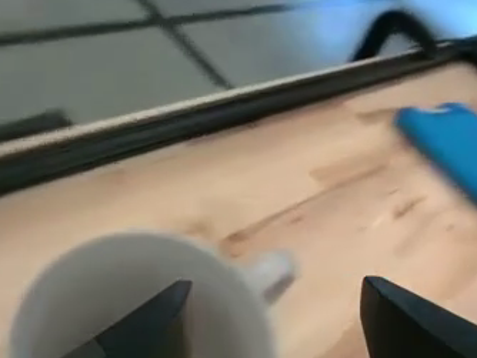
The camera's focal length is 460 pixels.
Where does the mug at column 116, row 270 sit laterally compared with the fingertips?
Left: 6.0 centimeters
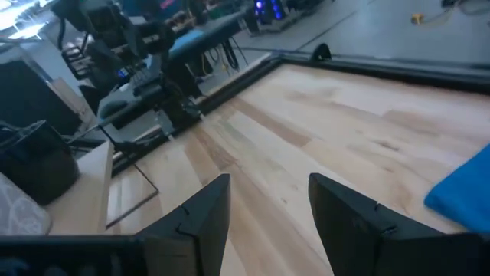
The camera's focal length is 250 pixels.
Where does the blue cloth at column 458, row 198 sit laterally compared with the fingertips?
Right: 20.1 centimeters
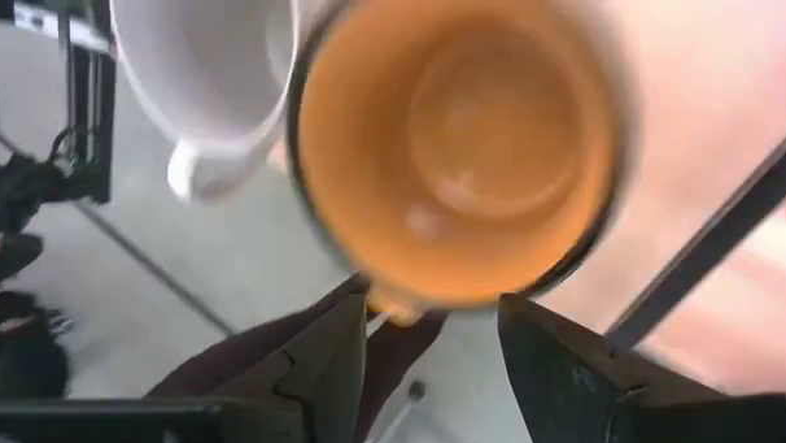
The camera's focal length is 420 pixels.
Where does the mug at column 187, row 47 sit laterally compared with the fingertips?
Left: 11.5 centimeters
